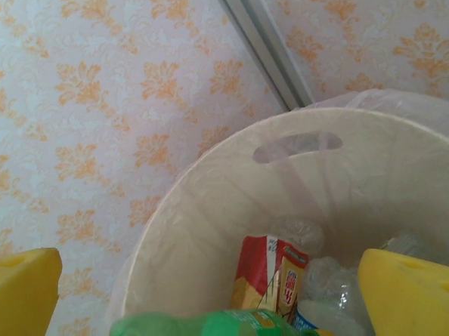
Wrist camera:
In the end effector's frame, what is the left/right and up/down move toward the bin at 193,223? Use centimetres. The in-plane displacement from the gripper axis to the bin at 193,223 amounts to 1.9 cm left and 13.3 cm down.
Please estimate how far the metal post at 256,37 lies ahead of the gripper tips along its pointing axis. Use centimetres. Around 33.9 cm forward.
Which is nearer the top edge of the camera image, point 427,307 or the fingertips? The fingertips are nearer the top of the camera image than point 427,307.
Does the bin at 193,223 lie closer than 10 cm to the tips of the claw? no
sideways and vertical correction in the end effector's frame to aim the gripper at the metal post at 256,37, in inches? The gripper should go 2.3 in right and 1.6 in up.
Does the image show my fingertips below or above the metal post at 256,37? In the image, the fingertips are below the metal post at 256,37.
